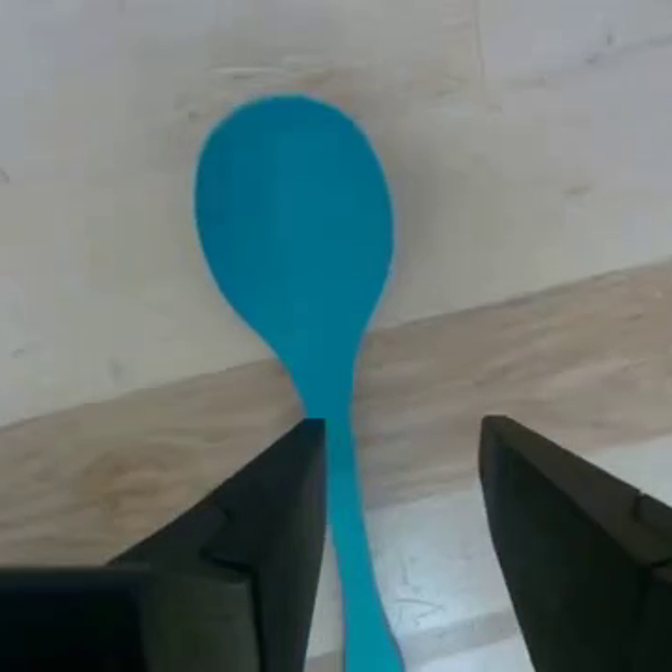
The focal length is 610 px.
Question: Tool tip moves 0.01 m along its heading. Still short of the blue spoon afterwards?
Answer: yes

Question: The handle closer than 0.03 m to the fingertips?
Answer: no

Question: How far must the arm move sideways so the gripper is aligned with the blue spoon? No need to be exact. Tell me briefly.
Answer: That's 0.02 m to the left.

